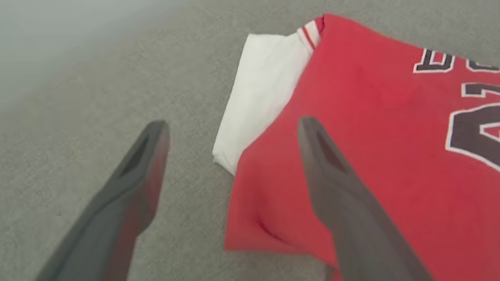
To grasp the white sleeve at <276, 54>, what opening width is needed, in millimetres?
=> 46 mm
Need depth of the white sleeve at <276, 54> from the camera. [millimetres]
=> 279 mm
